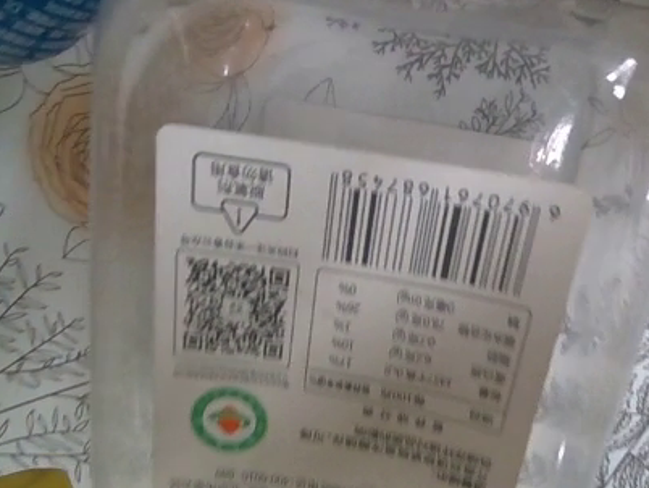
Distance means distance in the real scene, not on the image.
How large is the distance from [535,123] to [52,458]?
0.511 ft

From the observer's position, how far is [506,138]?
0.131 metres

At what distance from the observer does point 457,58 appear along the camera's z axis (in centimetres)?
12.9

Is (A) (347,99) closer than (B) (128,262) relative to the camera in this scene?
Yes

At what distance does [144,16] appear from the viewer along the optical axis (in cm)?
13.9

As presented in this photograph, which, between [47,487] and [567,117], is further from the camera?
[567,117]

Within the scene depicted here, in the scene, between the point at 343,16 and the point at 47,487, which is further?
the point at 343,16

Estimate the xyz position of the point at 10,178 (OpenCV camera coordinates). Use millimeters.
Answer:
(-75, -15, 156)

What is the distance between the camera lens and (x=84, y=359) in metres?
0.168

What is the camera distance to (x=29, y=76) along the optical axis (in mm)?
147

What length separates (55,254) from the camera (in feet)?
0.525

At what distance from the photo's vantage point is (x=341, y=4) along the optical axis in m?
0.130

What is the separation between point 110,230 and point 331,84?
6.4 cm

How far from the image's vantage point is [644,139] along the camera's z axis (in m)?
0.126

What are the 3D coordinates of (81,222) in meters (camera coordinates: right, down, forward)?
(-0.058, -0.005, 0.156)

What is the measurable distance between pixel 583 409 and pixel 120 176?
0.123m

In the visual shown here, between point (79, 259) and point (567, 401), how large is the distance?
4.87 inches

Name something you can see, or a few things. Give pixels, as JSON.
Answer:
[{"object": "white label", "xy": [355, 395]}]
